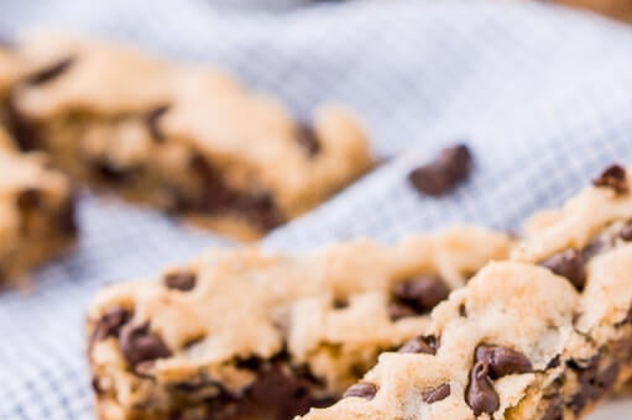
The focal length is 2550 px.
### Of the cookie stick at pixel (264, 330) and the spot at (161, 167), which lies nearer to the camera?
The cookie stick at pixel (264, 330).

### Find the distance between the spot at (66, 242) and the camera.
0.528 meters or so.

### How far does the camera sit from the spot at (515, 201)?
Depth: 0.511 meters.

